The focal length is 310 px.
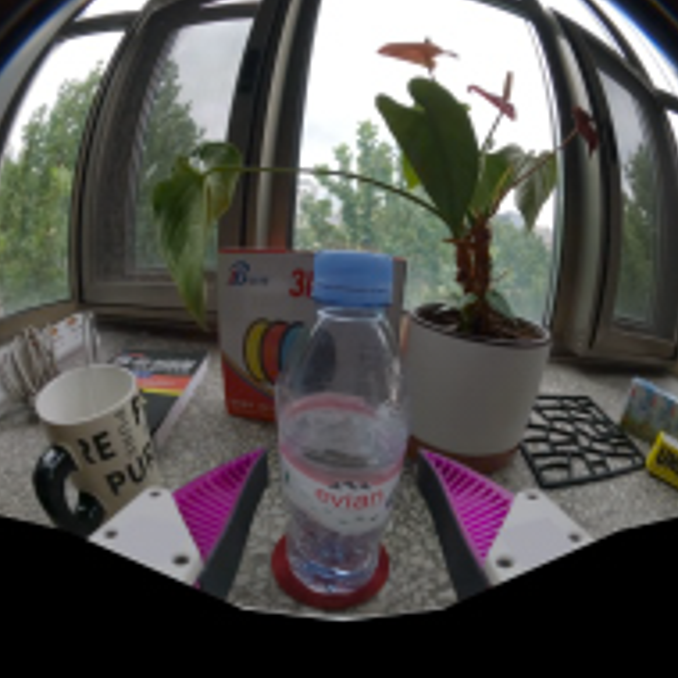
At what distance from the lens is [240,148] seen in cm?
49.5

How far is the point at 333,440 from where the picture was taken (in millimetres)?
118

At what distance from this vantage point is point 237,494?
107 mm

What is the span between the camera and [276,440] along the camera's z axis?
0.348 metres

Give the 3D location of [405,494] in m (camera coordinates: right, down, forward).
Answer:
(0.064, 0.152, 0.274)

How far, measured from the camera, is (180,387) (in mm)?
401

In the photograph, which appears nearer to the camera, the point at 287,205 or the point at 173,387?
the point at 173,387

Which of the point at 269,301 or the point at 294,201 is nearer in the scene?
the point at 269,301

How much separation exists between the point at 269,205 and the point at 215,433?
47.5 cm

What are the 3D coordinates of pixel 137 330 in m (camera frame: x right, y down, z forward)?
(-0.519, -0.023, 0.682)

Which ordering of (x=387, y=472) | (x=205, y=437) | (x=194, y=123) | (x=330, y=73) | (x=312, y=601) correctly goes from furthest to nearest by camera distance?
(x=194, y=123) → (x=330, y=73) → (x=205, y=437) → (x=312, y=601) → (x=387, y=472)

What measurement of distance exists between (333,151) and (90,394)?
2.076ft

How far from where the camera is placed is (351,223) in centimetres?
64.4

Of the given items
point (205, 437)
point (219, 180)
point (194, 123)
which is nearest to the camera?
point (219, 180)

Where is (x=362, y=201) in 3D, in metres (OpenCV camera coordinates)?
(0.049, -0.295, 0.624)

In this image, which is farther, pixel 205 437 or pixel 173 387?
pixel 173 387

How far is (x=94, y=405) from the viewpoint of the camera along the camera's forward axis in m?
0.189

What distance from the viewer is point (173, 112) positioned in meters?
0.548

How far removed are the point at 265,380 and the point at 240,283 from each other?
0.117 m

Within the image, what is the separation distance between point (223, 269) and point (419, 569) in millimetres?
351

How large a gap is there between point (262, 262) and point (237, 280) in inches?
1.45

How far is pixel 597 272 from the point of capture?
0.497 m

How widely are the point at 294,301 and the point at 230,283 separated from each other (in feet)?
0.257
